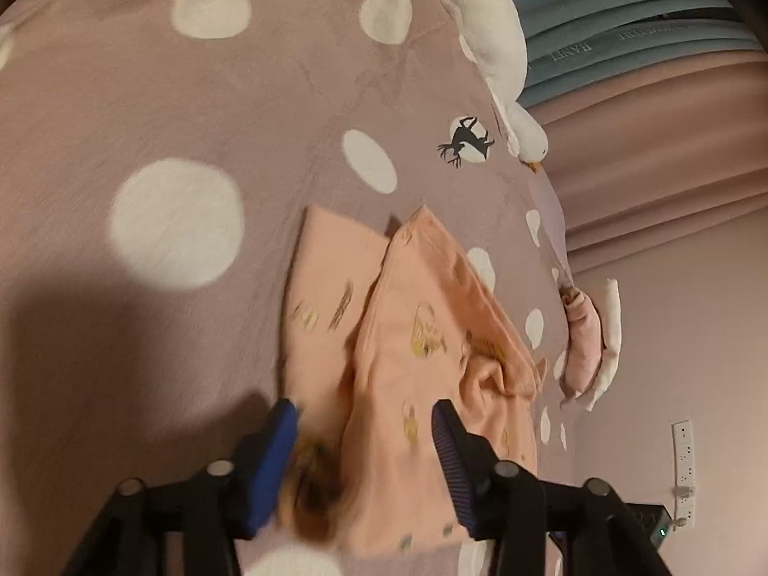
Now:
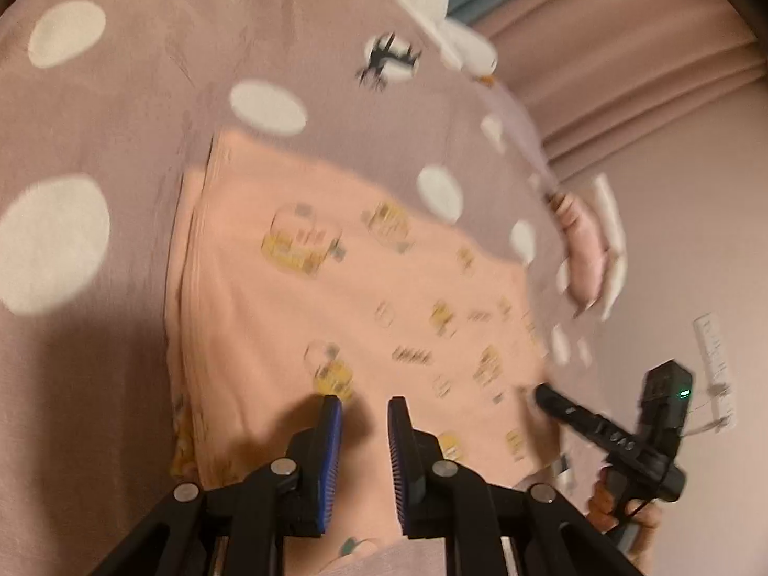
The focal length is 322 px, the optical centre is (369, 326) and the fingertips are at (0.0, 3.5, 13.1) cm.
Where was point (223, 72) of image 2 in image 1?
[341, 112]
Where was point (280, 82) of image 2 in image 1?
[382, 140]
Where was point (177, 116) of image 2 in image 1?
[303, 142]
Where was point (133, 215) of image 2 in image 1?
[264, 227]
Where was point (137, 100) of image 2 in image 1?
[272, 112]
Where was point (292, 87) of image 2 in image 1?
[390, 149]
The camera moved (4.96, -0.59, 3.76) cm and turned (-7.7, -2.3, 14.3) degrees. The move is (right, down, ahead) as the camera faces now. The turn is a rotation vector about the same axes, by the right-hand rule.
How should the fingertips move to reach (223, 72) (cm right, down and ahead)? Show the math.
Match in image 1: (341, 112)
Lens distortion: too large to triangulate
Depth by eye ≈ 17.3 cm
Right of the camera ≈ -11.4 cm
Down from the camera ≈ -19.9 cm
From the fingertips = (right, down, depth) − fingertips = (-11.4, -19.9, 17.3) − (0.0, 3.5, 13.1) = (-11.4, -23.4, 4.2) cm
Between the fingers? no
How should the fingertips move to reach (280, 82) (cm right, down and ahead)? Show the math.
Match in image 1: (382, 140)
Lens distortion: too large to triangulate
Depth by eye ≈ 21.1 cm
Right of the camera ≈ -7.7 cm
Down from the camera ≈ -21.0 cm
From the fingertips = (right, down, depth) − fingertips = (-7.7, -21.0, 21.1) − (0.0, 3.5, 13.1) = (-7.7, -24.5, 8.0) cm
Between the fingers? no
